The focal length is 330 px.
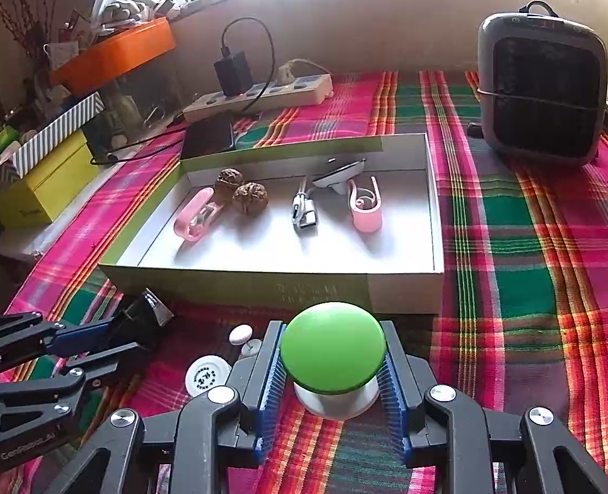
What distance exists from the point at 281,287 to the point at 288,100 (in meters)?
0.356

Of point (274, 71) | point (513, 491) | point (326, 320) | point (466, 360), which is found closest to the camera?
point (513, 491)

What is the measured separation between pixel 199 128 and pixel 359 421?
45.0 cm

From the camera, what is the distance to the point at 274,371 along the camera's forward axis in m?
0.093

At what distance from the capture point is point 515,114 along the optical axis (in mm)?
219

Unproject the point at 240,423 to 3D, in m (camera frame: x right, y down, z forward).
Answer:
(-0.017, 0.045, 0.076)

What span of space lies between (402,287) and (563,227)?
0.143m

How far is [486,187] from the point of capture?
0.235m

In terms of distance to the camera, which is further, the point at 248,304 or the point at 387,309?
the point at 248,304

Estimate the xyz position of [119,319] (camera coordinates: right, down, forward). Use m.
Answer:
(-0.116, 0.044, 0.181)

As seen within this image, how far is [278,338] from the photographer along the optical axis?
109 mm

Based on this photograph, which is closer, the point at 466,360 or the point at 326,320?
the point at 326,320

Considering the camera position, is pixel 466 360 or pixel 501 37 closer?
pixel 466 360

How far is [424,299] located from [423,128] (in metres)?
0.236

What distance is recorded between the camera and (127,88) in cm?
52.2

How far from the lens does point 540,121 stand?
0.208m

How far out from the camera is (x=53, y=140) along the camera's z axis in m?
0.383

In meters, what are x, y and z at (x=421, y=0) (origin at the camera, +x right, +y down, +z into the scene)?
(0.186, -0.410, 0.413)

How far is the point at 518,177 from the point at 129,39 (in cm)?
62.7

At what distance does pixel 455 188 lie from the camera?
24.3 centimetres

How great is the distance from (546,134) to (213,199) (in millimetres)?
292

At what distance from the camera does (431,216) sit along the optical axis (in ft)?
0.715

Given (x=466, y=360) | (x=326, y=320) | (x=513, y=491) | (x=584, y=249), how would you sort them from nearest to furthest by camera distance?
(x=513, y=491)
(x=326, y=320)
(x=466, y=360)
(x=584, y=249)
